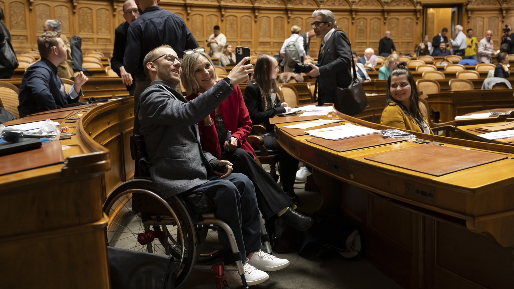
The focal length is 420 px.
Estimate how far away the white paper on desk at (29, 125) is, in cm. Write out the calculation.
Opposite edges: (6, 127), (59, 123)
Physical span ≈ 23.9 cm
Apparent span = √((59 − 6)² + (127 − 123)²) = 53 px
Distance from the camera = focal length × physical span / apparent span = 420 × 23.9 / 53 = 189.4 cm
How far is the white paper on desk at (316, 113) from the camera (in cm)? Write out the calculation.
Opposite edges: (299, 115), (332, 111)
Physical span ≈ 26.6 cm
Apparent span = √((332 − 299)² + (115 − 111)²) = 33 px
Distance from the camera = focal length × physical span / apparent span = 420 × 26.6 / 33 = 338.5 cm
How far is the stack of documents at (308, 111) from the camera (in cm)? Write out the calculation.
Opposite edges: (289, 111), (333, 110)
Physical span ≈ 36.6 cm
Apparent span = √((333 − 289)² + (111 − 110)²) = 44 px
Distance from the camera = focal length × physical span / apparent span = 420 × 36.6 / 44 = 349.4 cm
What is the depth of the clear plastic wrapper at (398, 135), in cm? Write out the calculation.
Opposite edges: (380, 132), (416, 135)
Physical span ≈ 18.4 cm
Apparent span = √((416 − 380)² + (135 − 132)²) = 36 px
Distance from the camera = focal length × physical span / apparent span = 420 × 18.4 / 36 = 214.7 cm
